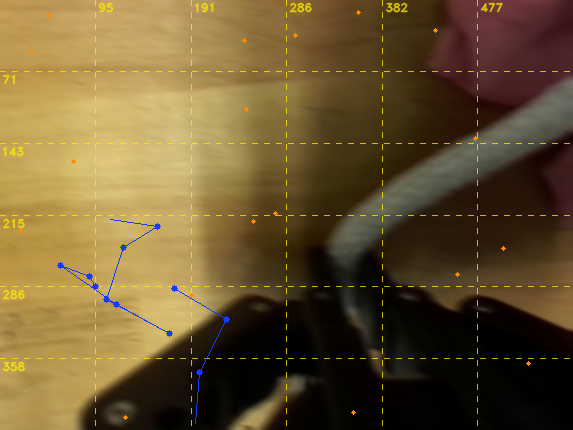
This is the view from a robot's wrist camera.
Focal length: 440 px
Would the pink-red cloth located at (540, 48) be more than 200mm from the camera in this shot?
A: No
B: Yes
A
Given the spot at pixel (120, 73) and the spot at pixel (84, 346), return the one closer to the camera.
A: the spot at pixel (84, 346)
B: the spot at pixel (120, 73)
B
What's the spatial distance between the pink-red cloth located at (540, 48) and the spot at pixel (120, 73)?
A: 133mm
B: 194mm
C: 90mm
A
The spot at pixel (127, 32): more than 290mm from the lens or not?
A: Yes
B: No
B
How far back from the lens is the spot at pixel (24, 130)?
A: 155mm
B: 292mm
A
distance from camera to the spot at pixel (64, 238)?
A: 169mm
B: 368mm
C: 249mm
A
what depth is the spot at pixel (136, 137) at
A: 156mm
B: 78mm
A
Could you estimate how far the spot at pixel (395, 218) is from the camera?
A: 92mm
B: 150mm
B
